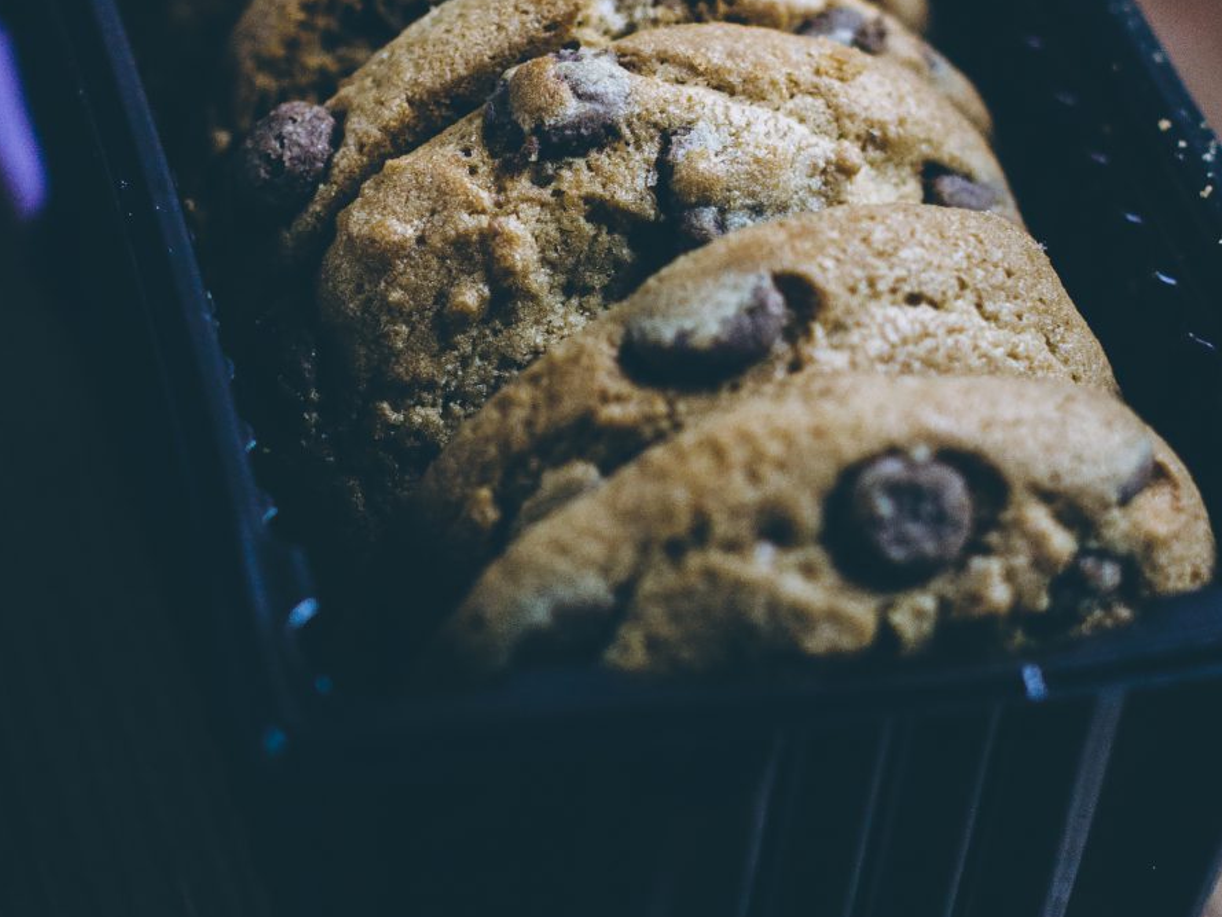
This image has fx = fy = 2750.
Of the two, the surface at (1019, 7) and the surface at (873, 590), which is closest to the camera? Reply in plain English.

That would be the surface at (873, 590).

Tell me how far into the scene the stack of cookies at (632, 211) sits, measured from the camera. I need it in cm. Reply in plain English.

The stack of cookies at (632, 211) sits about 21.6cm away.

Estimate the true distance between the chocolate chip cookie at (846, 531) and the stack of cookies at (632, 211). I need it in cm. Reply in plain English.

The distance is about 3.9cm.

